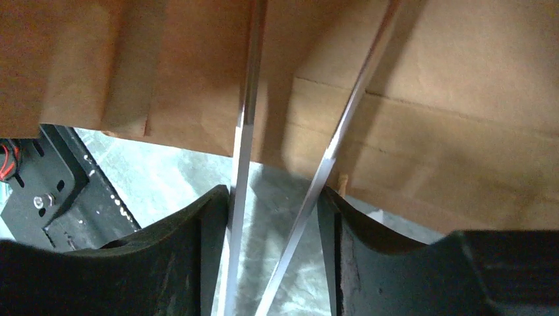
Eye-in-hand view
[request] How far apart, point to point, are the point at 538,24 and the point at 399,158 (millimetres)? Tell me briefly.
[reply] About 76 millimeters.
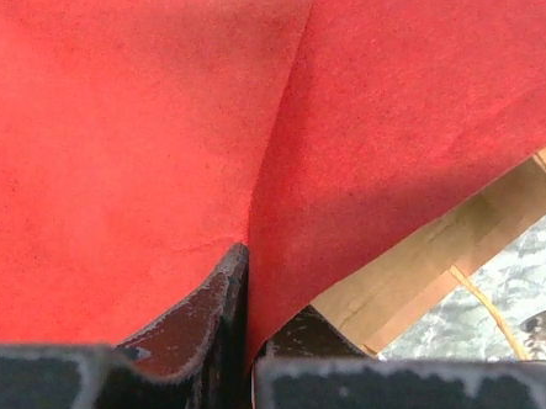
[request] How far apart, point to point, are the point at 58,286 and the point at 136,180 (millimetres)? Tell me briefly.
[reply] About 52 millimeters.
